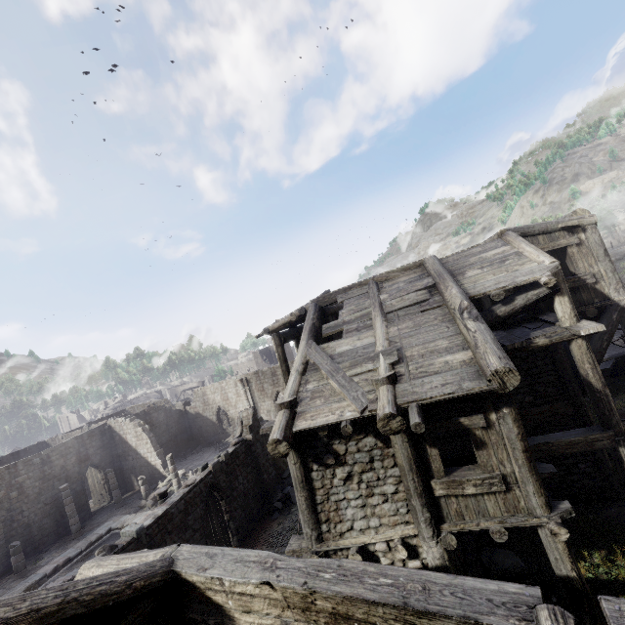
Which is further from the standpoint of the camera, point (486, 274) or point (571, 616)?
point (486, 274)

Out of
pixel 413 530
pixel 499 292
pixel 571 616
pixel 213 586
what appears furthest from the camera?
pixel 499 292

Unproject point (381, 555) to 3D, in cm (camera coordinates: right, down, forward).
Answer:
(153, 538, 693)

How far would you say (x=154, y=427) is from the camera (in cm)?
3528

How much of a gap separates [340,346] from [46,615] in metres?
7.23

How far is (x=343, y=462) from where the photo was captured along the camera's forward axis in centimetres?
727

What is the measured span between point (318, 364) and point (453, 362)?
3358 mm

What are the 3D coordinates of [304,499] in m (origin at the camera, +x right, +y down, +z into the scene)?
(-0.20, 4.41, 7.36)

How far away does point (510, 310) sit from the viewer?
8.21 metres

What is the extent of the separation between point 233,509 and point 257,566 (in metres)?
14.8

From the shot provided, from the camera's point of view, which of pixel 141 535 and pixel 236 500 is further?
pixel 236 500

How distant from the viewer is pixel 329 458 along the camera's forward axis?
723cm

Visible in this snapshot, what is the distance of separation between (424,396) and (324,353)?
337 centimetres

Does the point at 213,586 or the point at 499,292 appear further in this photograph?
the point at 499,292

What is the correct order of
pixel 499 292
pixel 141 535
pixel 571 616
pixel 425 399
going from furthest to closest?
pixel 141 535 → pixel 499 292 → pixel 425 399 → pixel 571 616

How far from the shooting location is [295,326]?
15477 millimetres

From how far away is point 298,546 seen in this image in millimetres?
7496

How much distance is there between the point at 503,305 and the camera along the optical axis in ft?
27.2

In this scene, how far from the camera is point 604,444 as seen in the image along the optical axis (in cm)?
778

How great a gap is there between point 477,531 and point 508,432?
677 centimetres

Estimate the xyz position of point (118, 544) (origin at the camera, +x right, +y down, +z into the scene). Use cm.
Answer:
(-680, 814, 1096)

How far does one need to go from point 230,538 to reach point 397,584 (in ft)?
53.6

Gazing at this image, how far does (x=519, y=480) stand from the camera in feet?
20.6
